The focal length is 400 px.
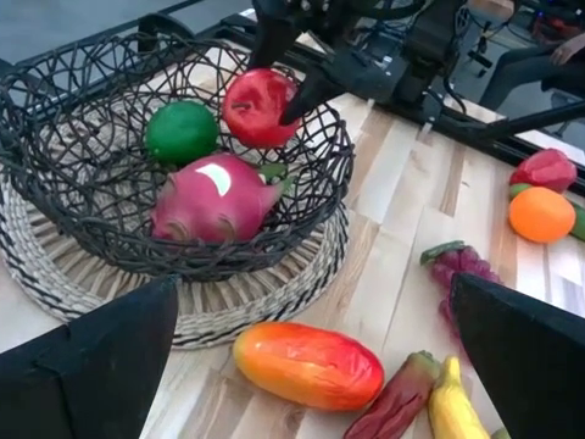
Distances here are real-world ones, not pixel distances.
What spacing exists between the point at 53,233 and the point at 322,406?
287 millimetres

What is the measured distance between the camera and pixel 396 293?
425 mm

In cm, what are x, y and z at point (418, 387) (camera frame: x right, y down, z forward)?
(10.3, 13.8, 32.5)

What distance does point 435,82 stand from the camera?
2.475ft

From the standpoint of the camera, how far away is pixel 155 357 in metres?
0.09

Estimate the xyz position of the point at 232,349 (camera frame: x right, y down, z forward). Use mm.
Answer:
(-52, 111, 335)

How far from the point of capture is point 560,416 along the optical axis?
71 mm

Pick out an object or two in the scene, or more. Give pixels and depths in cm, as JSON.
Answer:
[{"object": "green fruit", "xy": [179, 132], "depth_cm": 41.6}, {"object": "pink dragon fruit", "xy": [211, 201], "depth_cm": 31.2}]

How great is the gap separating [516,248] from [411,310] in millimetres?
215

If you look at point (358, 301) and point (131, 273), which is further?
point (358, 301)

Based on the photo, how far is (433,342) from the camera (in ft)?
1.29

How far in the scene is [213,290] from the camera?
365 millimetres

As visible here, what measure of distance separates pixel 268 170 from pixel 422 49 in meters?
0.35

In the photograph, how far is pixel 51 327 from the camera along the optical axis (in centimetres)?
30.7

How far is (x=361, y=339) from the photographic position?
0.38 metres

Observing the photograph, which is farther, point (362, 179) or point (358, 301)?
point (362, 179)

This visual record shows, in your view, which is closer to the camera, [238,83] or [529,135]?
[238,83]
